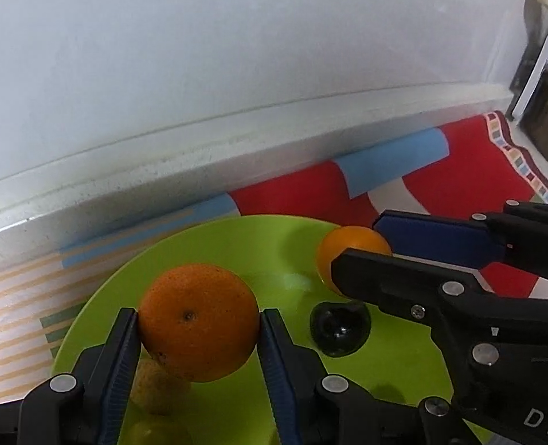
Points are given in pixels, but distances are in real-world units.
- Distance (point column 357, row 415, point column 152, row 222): 0.15 m.
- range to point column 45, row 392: 0.06 m.
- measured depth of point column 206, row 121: 0.18 m.
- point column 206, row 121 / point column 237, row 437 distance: 0.16 m.
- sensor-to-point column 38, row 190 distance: 0.14 m.
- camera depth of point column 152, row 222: 0.18 m.
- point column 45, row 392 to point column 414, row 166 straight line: 0.30 m.
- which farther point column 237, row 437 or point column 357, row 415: Point column 237, row 437.
